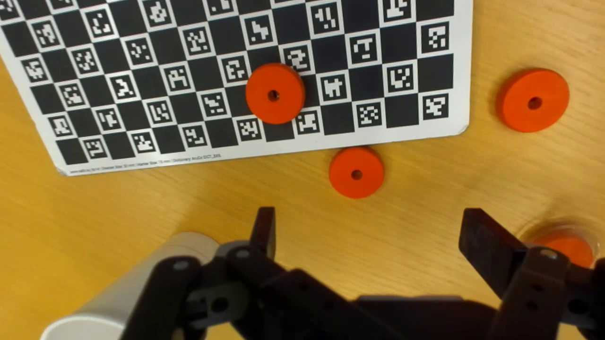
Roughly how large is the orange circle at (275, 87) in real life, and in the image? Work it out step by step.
Actual size ≈ 3.7 cm
Edge pixels: (275, 63), (275, 123)
Size in pixels = 123 - 63 = 60 px
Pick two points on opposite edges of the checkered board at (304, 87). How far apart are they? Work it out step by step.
Actual size ≈ 30.4 cm
Edge pixels: (17, 87), (469, 87)
Size in pixels = 469 - 17 = 452 px
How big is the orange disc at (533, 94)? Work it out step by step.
Actual size ≈ 3.7 cm
Edge pixels: (533, 69), (533, 131)
Size in pixels = 131 - 69 = 62 px
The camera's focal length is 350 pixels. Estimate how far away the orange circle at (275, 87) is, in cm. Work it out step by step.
Depth = focal length × actual size / size in pixels = 350 × 3.7 / 60 = 21.6 cm
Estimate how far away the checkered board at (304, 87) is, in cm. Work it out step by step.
Depth = focal length × actual size / size in pixels = 350 × 30.4 / 452 = 23.5 cm
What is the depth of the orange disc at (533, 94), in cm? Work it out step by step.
Depth = focal length × actual size / size in pixels = 350 × 3.7 / 62 = 20.9 cm
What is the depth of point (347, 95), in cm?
21.8
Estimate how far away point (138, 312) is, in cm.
8.8
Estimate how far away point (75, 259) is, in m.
0.308
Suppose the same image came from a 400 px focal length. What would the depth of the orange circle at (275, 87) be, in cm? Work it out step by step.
Depth = focal length × actual size / size in pixels = 400 × 3.7 / 60 = 24.7 cm
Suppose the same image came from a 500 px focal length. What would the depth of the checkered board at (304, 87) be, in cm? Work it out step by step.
Depth = focal length × actual size / size in pixels = 500 × 30.4 / 452 = 33.6 cm
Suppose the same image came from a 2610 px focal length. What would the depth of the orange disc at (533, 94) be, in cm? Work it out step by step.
Depth = focal length × actual size / size in pixels = 2610 × 3.7 / 62 = 155.8 cm
